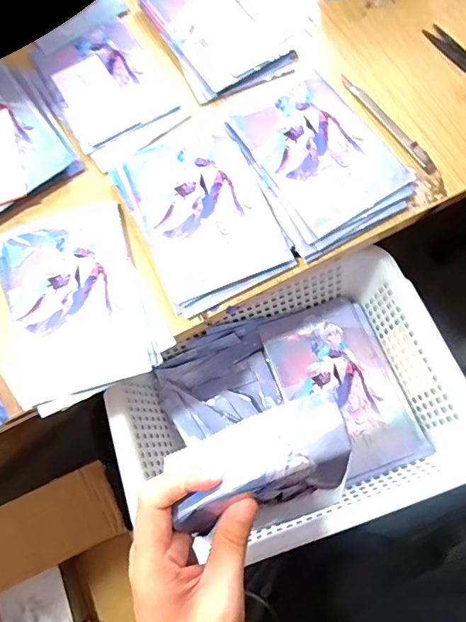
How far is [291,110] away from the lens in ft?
1.475

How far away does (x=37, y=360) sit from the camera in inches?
15.72

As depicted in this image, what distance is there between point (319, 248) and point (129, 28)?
1.212ft

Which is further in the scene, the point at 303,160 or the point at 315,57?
the point at 315,57

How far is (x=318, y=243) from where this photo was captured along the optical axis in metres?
0.411

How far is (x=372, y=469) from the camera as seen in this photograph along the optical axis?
460mm

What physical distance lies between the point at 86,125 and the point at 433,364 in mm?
458

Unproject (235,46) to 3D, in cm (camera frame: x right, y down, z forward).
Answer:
(0.3, -31.0, 50.2)

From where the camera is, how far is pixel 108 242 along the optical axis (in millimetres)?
427

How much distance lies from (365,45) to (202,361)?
424 mm

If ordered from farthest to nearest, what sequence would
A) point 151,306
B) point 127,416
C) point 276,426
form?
point 127,416 → point 151,306 → point 276,426

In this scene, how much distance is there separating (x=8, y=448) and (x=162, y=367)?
534 millimetres

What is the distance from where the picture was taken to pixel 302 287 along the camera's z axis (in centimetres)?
51.2

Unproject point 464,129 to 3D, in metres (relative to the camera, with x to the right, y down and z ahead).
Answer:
(0.247, -0.193, 0.457)

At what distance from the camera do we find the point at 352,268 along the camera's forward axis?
519 mm

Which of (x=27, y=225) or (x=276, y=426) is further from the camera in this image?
(x=27, y=225)

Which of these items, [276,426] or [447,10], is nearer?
[276,426]

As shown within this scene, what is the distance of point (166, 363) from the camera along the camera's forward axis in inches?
21.12

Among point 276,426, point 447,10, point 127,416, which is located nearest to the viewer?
point 276,426

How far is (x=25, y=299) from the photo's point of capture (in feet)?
1.364

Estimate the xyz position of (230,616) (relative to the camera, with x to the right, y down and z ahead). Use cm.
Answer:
(-0.1, 18.5, 25.9)

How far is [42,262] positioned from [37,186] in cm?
9.1

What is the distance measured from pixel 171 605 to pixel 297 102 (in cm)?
45.4
